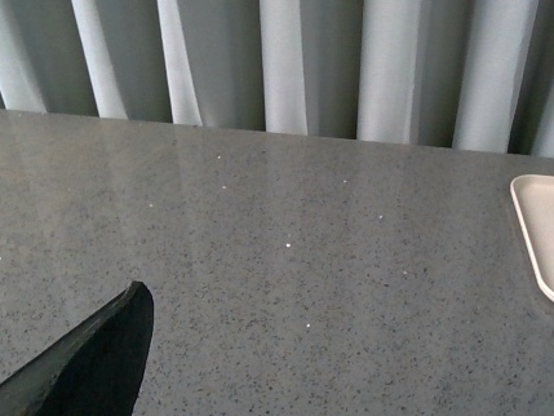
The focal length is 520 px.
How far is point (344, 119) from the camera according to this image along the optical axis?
725 millimetres

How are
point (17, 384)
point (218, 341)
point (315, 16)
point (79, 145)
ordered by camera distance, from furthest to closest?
point (79, 145) > point (315, 16) > point (218, 341) > point (17, 384)

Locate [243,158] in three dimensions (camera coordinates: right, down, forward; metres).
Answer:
(-0.043, -0.065, 0.671)

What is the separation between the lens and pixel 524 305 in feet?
1.41

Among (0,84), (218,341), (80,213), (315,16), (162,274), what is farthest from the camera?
(0,84)

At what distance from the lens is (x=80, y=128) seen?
0.76m

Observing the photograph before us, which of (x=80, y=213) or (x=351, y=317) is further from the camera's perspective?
(x=80, y=213)

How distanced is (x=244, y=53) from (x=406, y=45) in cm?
22.3

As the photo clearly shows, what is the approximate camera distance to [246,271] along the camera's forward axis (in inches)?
18.85

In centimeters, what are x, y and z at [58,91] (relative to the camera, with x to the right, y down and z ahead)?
(-33.4, -18.0, 80.5)

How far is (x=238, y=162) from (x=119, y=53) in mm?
230

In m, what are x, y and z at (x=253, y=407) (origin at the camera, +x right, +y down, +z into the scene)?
(-0.015, 0.136, 0.357)

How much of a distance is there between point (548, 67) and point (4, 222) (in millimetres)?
655

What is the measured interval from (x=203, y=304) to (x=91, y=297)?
0.10 metres

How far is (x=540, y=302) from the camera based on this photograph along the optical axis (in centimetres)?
43.2

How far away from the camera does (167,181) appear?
62.6cm

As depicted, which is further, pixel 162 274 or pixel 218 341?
pixel 162 274

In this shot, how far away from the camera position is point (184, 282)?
0.47 m

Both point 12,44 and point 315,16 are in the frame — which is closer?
point 315,16

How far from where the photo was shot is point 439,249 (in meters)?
0.50

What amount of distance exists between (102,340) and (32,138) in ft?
2.42

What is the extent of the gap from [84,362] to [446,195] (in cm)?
55.2

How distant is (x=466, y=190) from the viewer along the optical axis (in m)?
0.59
